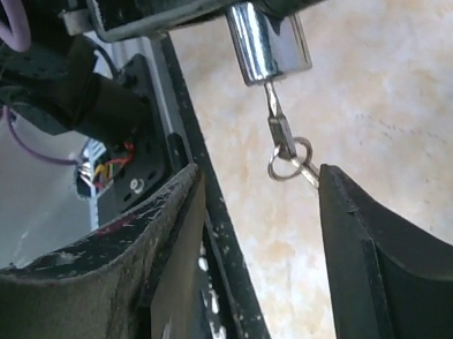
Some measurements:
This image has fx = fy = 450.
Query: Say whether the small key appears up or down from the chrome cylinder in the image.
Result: Down
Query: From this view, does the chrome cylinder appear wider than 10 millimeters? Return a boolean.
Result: True
